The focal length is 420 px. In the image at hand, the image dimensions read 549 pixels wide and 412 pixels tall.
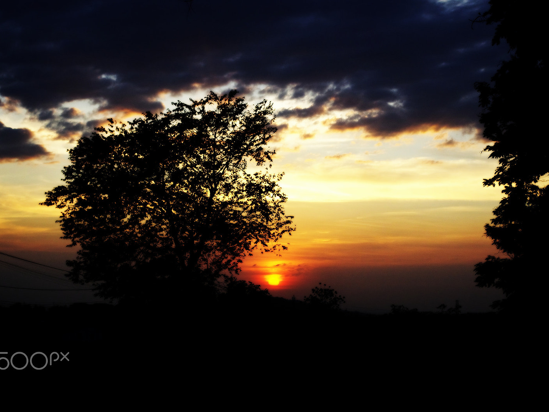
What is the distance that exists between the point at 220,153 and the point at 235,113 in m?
3.08

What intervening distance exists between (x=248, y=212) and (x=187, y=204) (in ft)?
13.9

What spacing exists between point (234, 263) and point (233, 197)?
190 inches

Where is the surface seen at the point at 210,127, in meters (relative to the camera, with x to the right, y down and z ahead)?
(-4.54, -5.49, 29.31)

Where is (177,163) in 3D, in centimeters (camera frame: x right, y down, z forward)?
(-677, -297, 2906)

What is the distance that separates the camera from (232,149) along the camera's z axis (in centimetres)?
2953

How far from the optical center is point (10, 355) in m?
24.8

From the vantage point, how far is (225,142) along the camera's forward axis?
2935 cm

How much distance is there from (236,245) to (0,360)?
589 inches

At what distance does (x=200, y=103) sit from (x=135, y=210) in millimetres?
8685

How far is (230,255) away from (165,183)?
6791 millimetres

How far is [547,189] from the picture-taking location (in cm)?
1889

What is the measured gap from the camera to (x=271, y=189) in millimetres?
29543

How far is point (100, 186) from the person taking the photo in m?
28.1

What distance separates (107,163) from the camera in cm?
2873

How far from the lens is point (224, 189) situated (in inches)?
1152

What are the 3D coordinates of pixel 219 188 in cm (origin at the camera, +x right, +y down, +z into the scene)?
(-388, -123, 2945)

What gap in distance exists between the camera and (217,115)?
29.3 m
